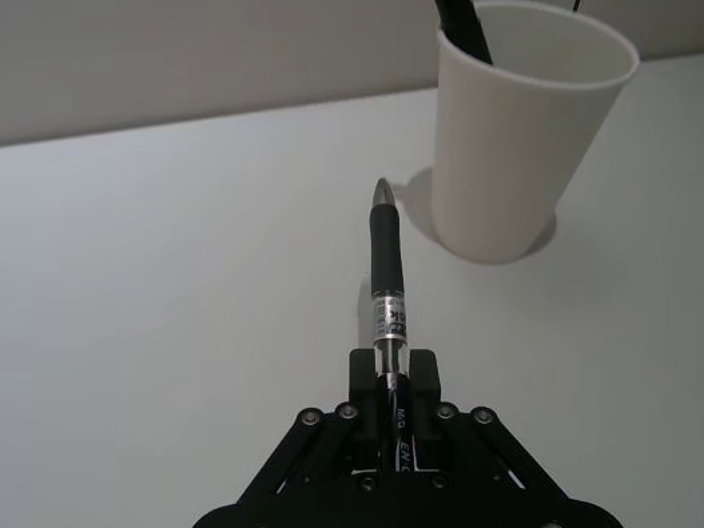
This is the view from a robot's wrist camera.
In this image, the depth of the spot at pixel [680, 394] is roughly 23.4 cm.
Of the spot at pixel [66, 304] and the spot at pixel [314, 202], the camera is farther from the spot at pixel [314, 202].
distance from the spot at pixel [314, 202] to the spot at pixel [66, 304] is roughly 14.3 cm
